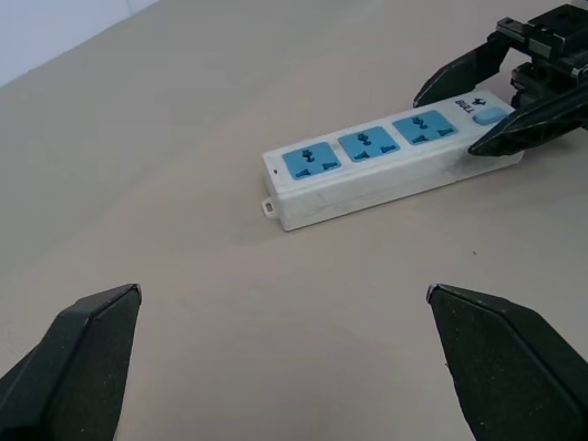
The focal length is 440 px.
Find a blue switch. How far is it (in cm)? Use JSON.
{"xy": [491, 115], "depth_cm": 28.7}
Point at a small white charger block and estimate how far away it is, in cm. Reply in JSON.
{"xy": [368, 165], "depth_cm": 28.5}
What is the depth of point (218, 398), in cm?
22.5
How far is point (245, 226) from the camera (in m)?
0.315
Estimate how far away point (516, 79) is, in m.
0.292
